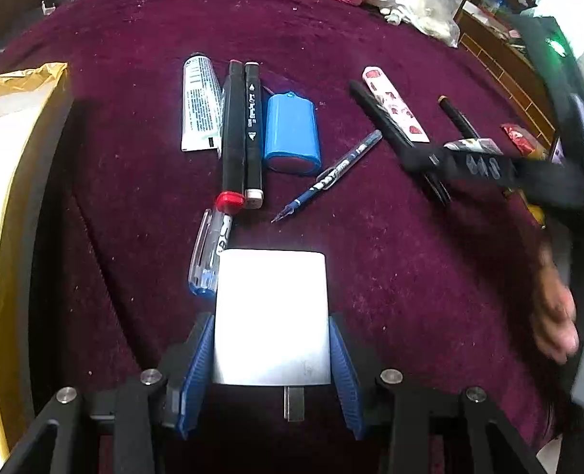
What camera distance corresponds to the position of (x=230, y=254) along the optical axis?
0.116 metres

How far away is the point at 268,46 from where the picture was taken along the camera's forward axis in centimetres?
27.2

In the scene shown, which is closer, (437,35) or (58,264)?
(58,264)

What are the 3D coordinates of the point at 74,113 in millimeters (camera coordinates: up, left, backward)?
(97, 165, -167)

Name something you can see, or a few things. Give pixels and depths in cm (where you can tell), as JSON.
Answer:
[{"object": "yellow-edged box", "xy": [0, 254]}, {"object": "white charger block", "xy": [271, 316], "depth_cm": 10.5}]

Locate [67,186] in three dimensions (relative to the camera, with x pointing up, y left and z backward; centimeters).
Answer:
(3.1, 13.3, -13.8)

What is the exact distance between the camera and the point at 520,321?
179 millimetres

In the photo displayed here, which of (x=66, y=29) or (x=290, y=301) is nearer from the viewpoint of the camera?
(x=290, y=301)

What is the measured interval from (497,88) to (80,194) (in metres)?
0.704

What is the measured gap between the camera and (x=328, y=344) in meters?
0.103

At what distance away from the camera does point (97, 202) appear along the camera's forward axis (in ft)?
0.459

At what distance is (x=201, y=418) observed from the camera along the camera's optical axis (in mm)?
105

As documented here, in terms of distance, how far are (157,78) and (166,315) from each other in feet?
0.653

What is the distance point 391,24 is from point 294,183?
522 mm

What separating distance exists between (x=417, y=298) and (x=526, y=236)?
0.600ft

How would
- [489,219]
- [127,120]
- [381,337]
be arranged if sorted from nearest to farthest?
[381,337]
[127,120]
[489,219]

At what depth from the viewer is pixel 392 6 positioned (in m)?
0.479

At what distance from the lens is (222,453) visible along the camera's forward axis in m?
0.099
